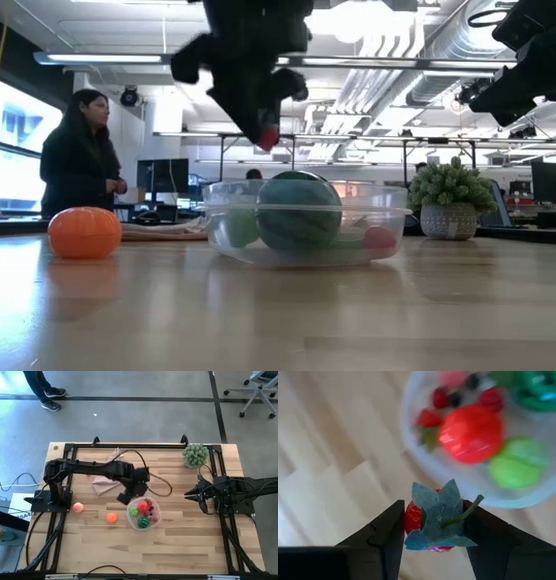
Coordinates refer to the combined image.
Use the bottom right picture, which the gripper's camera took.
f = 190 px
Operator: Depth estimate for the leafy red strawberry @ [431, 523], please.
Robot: 8.2 cm.
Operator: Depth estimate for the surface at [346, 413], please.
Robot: 24.5 cm.
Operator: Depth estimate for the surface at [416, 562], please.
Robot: 24.0 cm.
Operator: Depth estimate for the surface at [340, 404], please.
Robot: 24.5 cm.
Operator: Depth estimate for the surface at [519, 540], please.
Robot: 6.1 cm.
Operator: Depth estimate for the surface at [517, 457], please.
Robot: 16.8 cm.
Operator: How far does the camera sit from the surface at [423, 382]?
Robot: 22.5 cm.
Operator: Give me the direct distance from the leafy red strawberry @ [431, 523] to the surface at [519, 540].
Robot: 3.5 cm.
